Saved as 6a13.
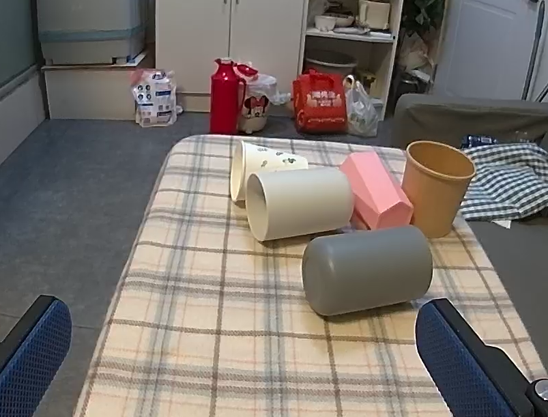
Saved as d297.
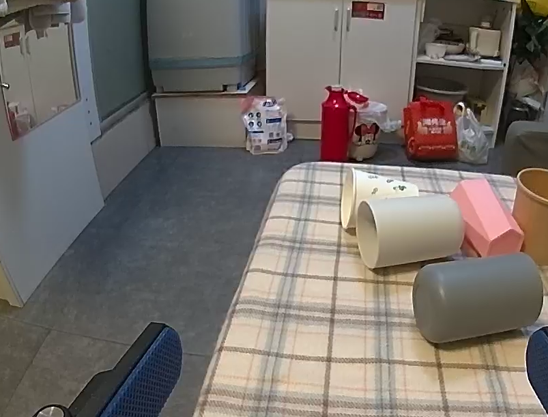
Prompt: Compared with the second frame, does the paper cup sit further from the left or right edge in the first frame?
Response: Right

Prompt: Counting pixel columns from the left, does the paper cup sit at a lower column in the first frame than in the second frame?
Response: Yes

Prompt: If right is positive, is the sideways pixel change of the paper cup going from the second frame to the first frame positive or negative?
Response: Negative

